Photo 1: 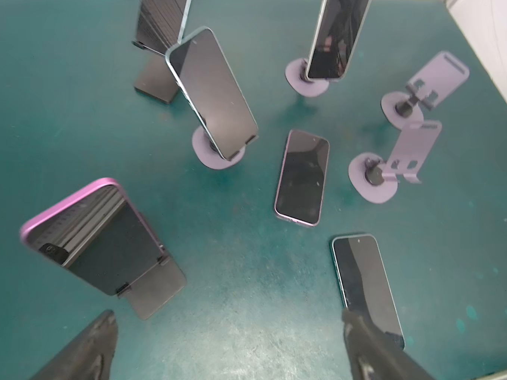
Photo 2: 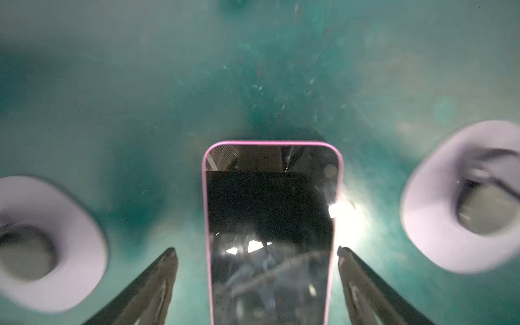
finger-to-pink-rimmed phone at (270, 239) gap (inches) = 0.6
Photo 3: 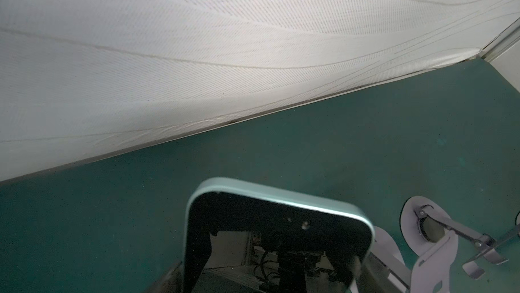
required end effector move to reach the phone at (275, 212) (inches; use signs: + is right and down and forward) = (0.1, -1.8, -0.4)
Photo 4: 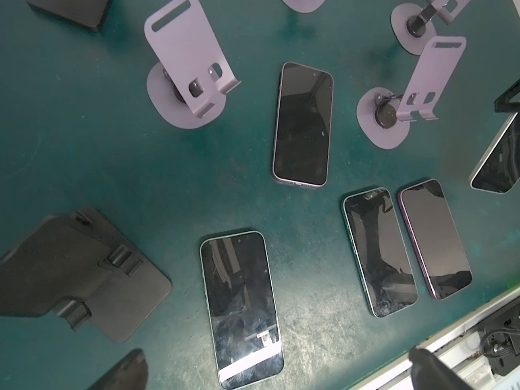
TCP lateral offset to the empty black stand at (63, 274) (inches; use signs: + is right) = -5.8
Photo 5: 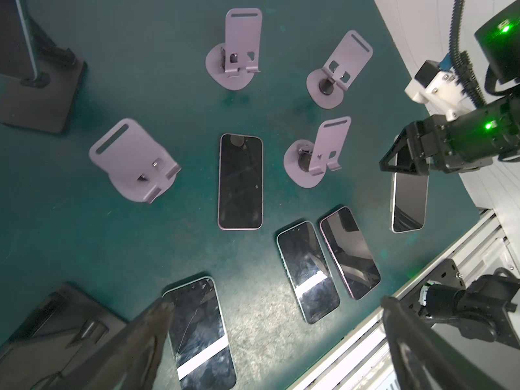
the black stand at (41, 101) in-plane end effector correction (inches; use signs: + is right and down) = (-12.2, -2.1)
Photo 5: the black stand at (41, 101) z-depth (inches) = 11.5
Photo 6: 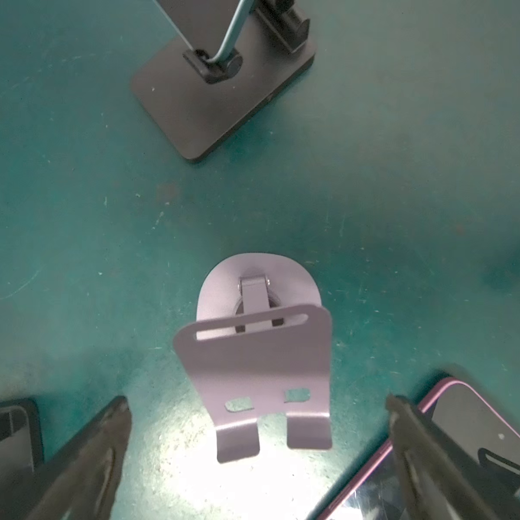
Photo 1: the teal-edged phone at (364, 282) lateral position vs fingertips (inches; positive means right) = 7.7
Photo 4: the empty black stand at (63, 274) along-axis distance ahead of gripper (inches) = 3.6
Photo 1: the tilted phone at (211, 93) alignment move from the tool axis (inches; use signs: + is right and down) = (-0.7, -1.6)
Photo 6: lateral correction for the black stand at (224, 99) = left
